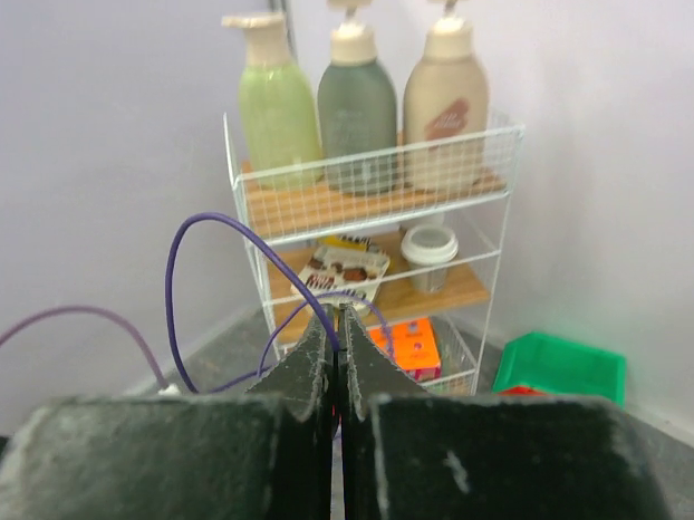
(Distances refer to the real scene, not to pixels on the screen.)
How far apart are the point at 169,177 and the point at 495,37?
1.876 feet

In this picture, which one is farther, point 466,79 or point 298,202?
point 298,202

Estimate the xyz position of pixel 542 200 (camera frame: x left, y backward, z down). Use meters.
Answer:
(-0.296, -0.660, -0.090)

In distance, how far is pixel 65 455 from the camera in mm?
31

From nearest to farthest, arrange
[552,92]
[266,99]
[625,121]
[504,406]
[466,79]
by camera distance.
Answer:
[504,406]
[466,79]
[266,99]
[625,121]
[552,92]

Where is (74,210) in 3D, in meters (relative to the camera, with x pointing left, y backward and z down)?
(0.426, -0.671, -0.078)

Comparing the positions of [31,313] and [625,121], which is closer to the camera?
[625,121]

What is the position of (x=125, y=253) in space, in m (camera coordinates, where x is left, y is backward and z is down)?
(0.391, -0.761, -0.011)

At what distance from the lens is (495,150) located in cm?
48.3

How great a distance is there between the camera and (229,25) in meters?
0.42

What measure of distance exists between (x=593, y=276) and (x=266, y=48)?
56.5 cm

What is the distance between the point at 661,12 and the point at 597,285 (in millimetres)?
366

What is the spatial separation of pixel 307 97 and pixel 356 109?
0.07m

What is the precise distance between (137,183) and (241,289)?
353 millimetres

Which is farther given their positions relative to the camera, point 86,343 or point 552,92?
point 86,343

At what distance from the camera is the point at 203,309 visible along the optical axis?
941 millimetres

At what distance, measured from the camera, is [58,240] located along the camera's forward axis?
0.67 meters

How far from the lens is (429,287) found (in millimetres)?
590

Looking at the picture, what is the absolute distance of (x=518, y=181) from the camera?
0.67m

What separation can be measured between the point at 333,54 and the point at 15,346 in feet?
2.17

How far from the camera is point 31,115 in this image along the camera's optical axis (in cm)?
58.5

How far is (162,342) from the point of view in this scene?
88.6 cm

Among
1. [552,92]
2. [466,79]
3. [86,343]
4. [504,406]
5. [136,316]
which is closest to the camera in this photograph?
[504,406]
